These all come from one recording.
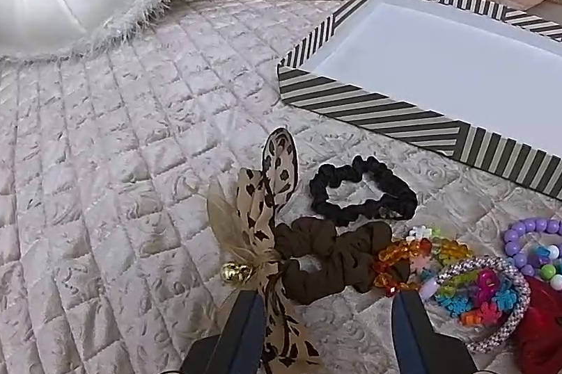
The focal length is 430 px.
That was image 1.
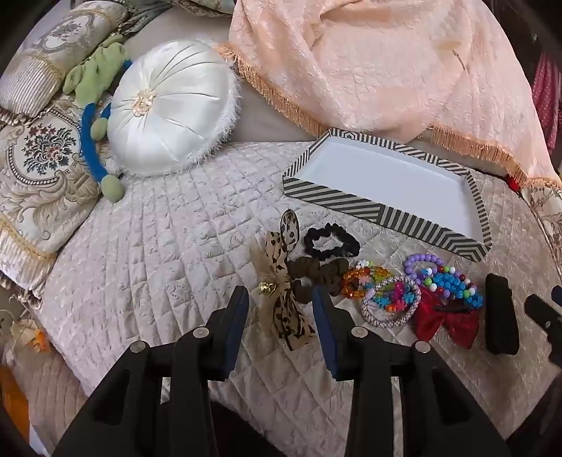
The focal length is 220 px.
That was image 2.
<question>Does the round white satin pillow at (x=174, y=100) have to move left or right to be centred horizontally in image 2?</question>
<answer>right</answer>
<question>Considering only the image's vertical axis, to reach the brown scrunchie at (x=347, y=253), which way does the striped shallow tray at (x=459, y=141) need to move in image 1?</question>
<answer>down</answer>
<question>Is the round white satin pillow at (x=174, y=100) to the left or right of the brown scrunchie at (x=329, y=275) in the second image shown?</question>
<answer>left</answer>
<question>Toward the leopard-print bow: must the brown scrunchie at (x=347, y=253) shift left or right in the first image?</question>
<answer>left</answer>
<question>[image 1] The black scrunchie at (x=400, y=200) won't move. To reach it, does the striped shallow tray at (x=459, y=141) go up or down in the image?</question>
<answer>down</answer>
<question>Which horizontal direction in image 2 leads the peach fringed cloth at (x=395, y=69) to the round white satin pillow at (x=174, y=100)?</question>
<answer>left</answer>
